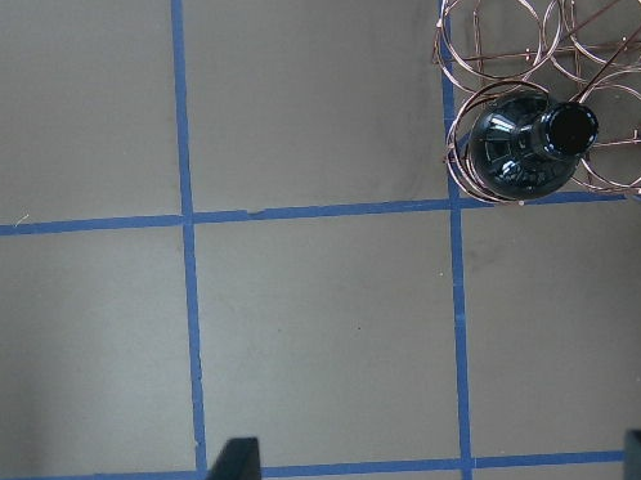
**Is the basket at (597,61) to the gripper's left or to its right? Answer in JSON.**
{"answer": "right"}

**Robot self-check: advance 20 cm in gripper direction; still short of the basket at (597,61)? Answer in JSON.**
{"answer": true}

**How much do I need to move up or down, in my own frame, to center the gripper on the basket at (597,61) (cm)? Answer in JSON. Positive means up.**
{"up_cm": 16.7}

